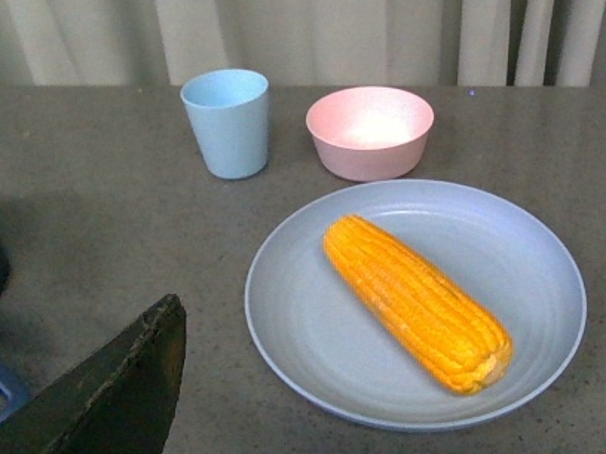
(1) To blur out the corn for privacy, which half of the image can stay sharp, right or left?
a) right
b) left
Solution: b
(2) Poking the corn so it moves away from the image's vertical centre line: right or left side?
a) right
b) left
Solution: b
